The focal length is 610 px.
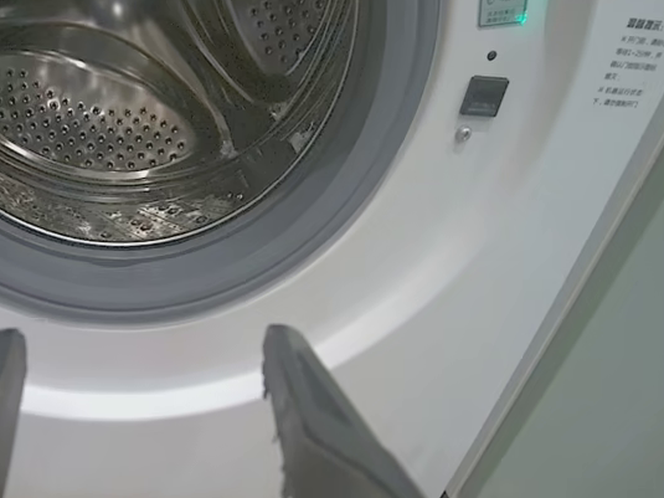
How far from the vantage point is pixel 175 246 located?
426 millimetres

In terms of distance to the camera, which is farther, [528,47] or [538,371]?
[538,371]

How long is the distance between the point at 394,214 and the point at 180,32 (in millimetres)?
384

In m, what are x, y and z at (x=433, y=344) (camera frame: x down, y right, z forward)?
(0.068, 0.068, 0.463)

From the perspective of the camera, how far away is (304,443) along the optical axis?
0.08m

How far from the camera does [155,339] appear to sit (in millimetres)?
423

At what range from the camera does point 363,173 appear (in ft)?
1.28

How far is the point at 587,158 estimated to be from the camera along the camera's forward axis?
403 millimetres

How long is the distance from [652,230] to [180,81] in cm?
47.0

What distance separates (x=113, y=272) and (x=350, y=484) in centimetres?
36.1

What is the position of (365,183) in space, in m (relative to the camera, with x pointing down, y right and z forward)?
(-0.040, 0.018, 0.393)

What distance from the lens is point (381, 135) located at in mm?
377

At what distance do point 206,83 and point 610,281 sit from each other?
0.44 meters

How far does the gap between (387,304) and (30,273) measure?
0.24m

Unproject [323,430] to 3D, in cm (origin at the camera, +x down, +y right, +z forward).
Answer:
(2.5, -0.1, 8.5)

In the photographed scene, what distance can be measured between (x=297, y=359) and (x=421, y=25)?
0.29 m

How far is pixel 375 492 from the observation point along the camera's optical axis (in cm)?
7.7

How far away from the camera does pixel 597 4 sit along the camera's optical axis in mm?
348

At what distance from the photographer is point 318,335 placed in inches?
17.92

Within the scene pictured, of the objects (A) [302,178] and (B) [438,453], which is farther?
(B) [438,453]

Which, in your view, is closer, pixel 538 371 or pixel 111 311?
pixel 111 311
